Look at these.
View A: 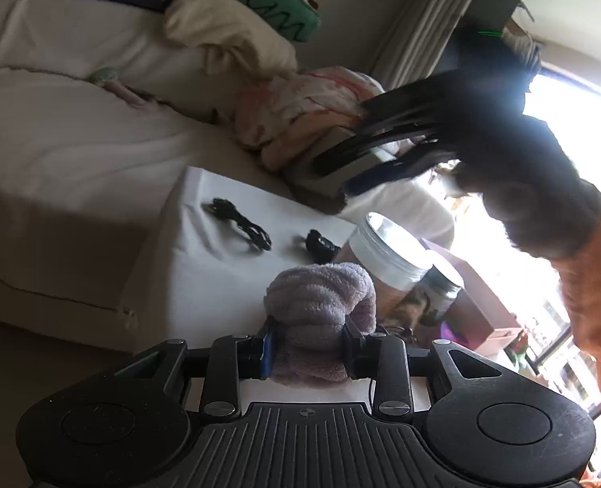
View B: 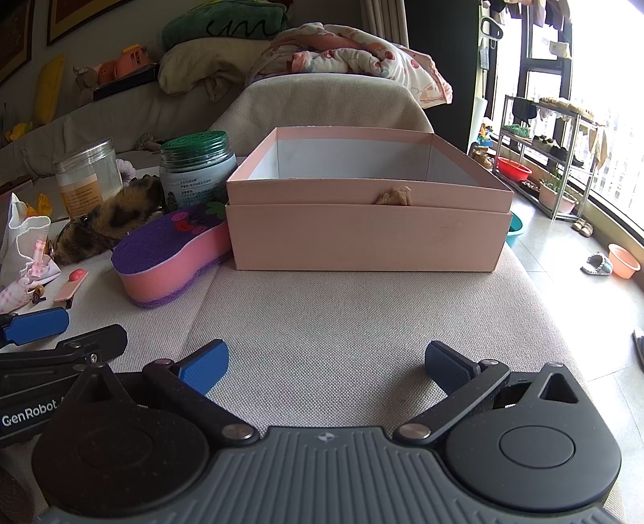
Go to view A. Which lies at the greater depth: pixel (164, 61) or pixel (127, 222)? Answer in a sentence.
Seen from the camera, of pixel (164, 61) and pixel (127, 222) the further one is pixel (164, 61).
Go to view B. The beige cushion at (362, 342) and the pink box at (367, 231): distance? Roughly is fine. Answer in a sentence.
The beige cushion at (362, 342) and the pink box at (367, 231) are 73 mm apart.
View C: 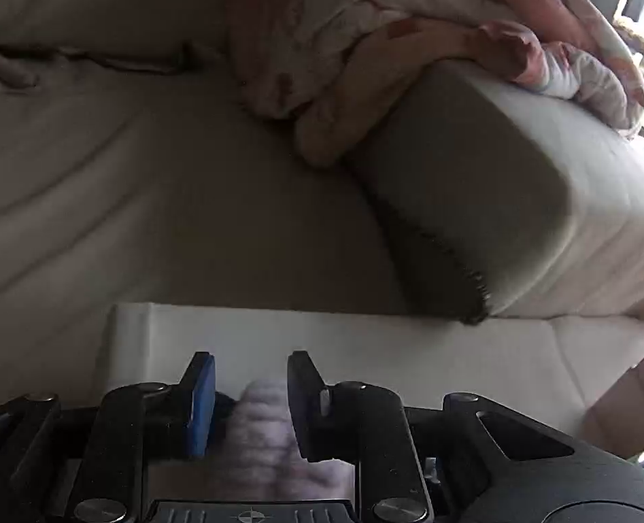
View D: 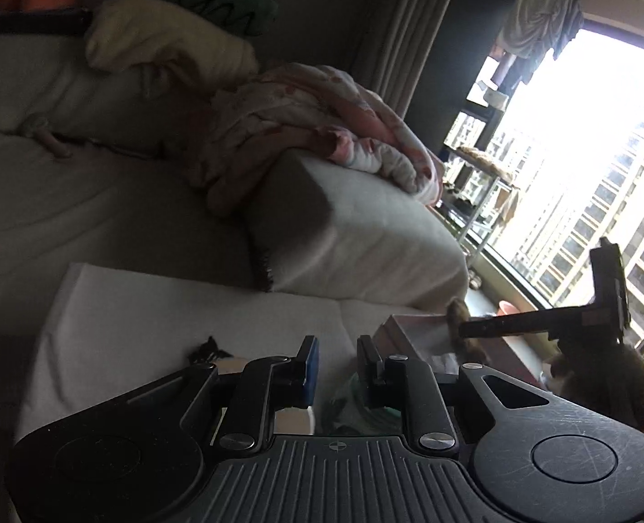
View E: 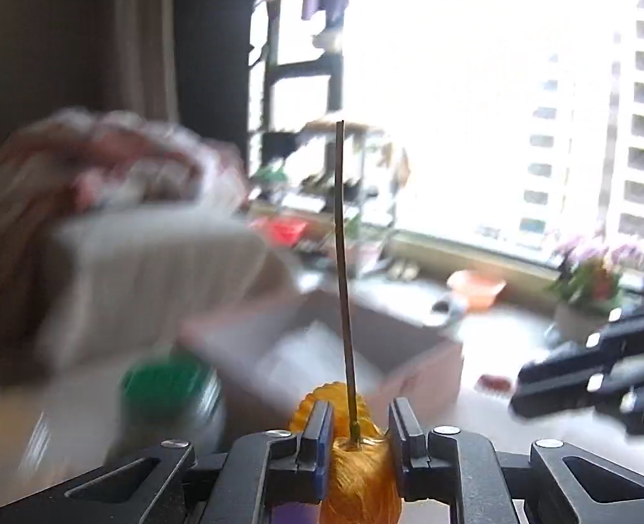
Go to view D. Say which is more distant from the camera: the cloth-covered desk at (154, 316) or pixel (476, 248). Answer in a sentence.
Of the cloth-covered desk at (154, 316) and pixel (476, 248), the one sitting further away is pixel (476, 248).
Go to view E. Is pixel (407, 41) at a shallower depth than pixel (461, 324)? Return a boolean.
false
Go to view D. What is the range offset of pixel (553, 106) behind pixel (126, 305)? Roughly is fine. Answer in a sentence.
The front-to-back separation from pixel (126, 305) back to pixel (553, 106) is 1653 mm.
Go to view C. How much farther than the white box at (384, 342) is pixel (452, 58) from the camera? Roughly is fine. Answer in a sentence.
The range offset of pixel (452, 58) beyond the white box at (384, 342) is 142 mm.
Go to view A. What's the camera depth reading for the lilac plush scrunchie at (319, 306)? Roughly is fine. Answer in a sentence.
The z-distance from the camera to the lilac plush scrunchie at (319, 306) is 128 mm.
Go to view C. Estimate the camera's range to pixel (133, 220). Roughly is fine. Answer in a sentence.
Pixel (133, 220) is at a depth of 433 mm.
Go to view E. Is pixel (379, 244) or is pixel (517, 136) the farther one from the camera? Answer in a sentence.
Of pixel (379, 244) and pixel (517, 136), the camera is farther from pixel (379, 244).
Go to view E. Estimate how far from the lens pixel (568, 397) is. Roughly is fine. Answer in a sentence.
The camera is separated from pixel (568, 397) by 220 mm.
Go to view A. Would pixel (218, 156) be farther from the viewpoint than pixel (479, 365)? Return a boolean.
true
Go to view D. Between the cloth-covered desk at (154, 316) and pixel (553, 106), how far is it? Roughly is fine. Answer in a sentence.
The Euclidean distance from pixel (553, 106) to the cloth-covered desk at (154, 316) measures 2801 mm.
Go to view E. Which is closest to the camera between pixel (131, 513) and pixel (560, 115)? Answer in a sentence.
For pixel (131, 513) versus pixel (560, 115), closer to the camera is pixel (131, 513).
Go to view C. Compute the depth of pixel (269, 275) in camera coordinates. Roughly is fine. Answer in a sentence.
The depth of pixel (269, 275) is 438 mm.
